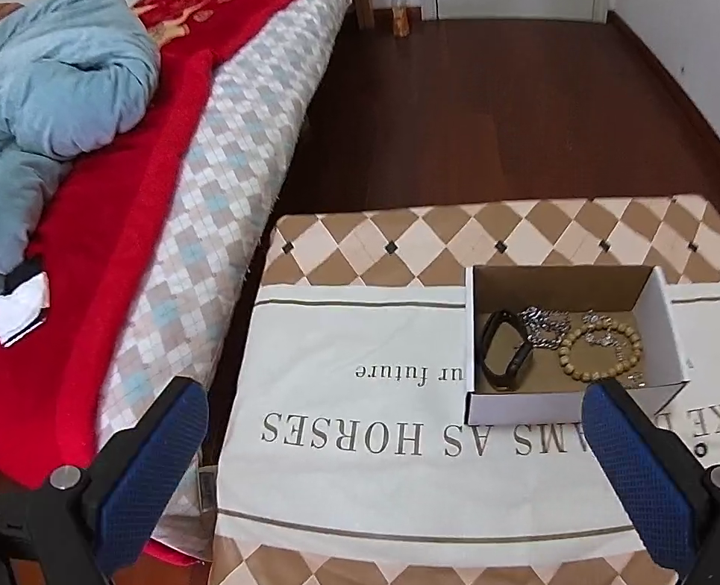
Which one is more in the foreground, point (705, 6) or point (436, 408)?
point (436, 408)
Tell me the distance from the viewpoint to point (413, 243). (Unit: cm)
50.7 cm
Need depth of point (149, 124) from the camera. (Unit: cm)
66.0 cm
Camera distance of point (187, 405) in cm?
10.4 cm
